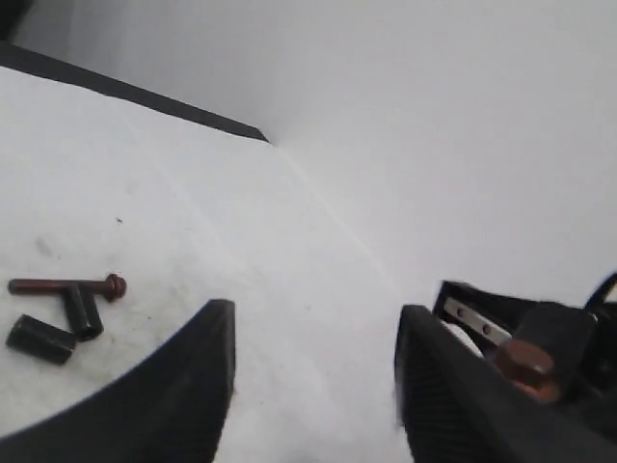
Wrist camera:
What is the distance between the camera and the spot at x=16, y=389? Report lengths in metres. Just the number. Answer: 0.259
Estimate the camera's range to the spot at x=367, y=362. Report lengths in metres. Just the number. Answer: 0.539
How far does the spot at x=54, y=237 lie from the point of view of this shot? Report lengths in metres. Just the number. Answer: 0.363
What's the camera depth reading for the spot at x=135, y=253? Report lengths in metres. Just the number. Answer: 0.412
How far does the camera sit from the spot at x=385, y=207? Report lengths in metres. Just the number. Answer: 0.766
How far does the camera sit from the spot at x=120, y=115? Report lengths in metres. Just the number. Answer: 0.596
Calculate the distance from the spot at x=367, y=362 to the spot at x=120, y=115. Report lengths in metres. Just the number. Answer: 0.421
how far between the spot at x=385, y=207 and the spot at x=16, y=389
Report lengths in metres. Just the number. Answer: 0.588
